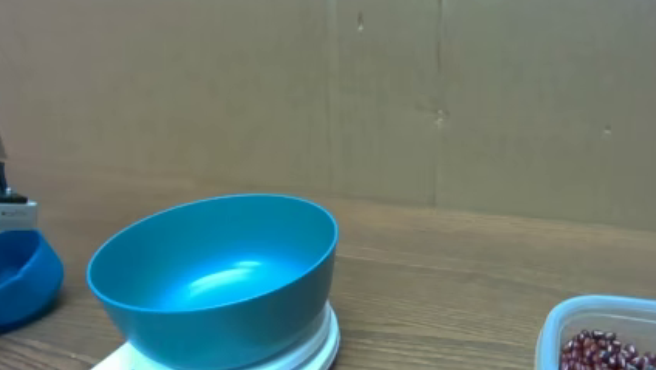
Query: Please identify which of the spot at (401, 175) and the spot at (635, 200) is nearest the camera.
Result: the spot at (635, 200)
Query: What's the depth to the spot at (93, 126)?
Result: roughly 876 mm
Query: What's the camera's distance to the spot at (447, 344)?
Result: roughly 387 mm
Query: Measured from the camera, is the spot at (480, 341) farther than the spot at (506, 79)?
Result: no
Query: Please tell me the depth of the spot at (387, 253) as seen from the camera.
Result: roughly 540 mm
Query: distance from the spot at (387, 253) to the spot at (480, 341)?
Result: roughly 171 mm
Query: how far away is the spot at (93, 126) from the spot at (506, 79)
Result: roughly 664 mm
